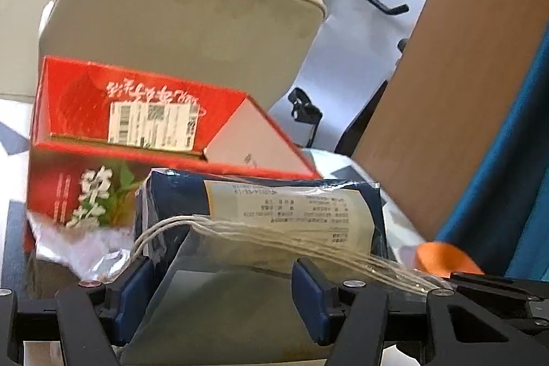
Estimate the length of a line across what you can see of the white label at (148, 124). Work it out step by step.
True span ≈ 12.1 cm
Edges: (109, 121), (195, 128)
Span in pixels = √((195 - 109)² + (128 - 121)²) = 86 px
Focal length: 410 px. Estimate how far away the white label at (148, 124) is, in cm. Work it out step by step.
Depth = focal length · true span / span in pixels = 410 · 12.1 / 86 = 57.7 cm
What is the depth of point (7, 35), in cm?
148.6
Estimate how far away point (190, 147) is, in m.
0.583
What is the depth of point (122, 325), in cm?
9.5
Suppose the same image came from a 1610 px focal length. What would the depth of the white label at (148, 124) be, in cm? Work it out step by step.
Depth = focal length · true span / span in pixels = 1610 · 12.1 / 86 = 226.5 cm
